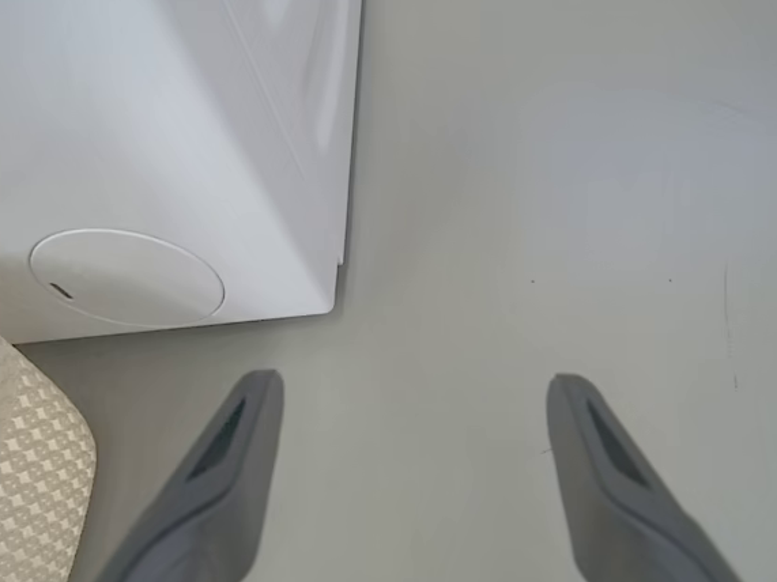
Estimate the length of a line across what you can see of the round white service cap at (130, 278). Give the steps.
Actual span ≈ 10.8 cm
Opposite edges: (29, 261), (224, 294)
Span in the image = sqrt((224 - 29)^2 + (294 - 261)^2) = 198 px
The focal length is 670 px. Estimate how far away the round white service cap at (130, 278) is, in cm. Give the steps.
Depth = focal length * actual span / span in the image = 670 * 10.8 / 198 = 36.5 cm
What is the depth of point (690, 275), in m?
0.396
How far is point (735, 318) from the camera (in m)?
0.376
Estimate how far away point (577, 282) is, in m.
0.412
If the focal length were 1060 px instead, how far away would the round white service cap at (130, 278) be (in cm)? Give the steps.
Depth = focal length * actual span / span in the image = 1060 * 10.8 / 198 = 57.8 cm
